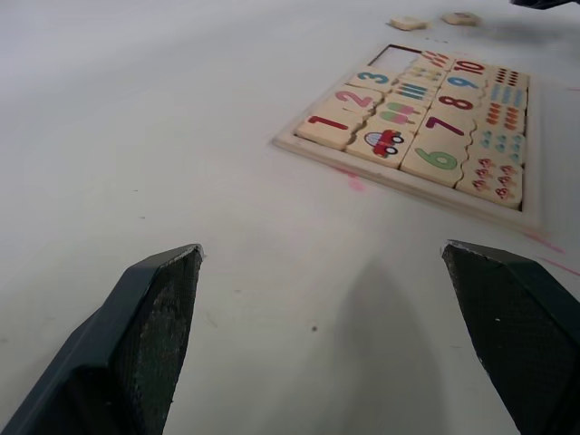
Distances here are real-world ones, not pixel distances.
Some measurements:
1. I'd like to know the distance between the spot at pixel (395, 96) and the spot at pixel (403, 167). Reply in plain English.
approx 8.1 cm
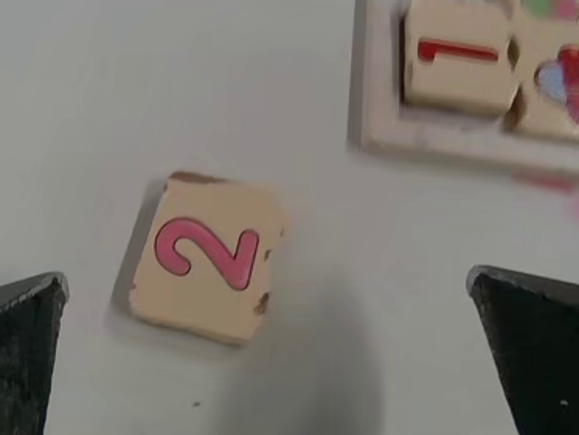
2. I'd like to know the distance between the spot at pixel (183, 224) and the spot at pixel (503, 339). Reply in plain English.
approx 6.7 cm
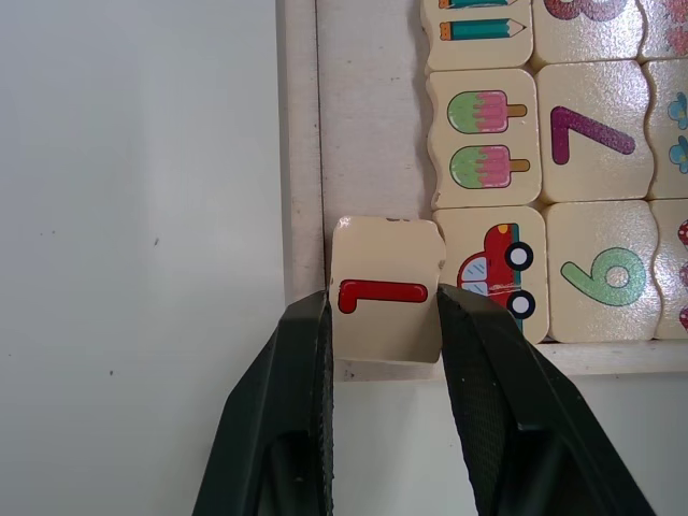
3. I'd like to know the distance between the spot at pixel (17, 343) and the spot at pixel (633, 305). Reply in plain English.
approx 16.4 cm
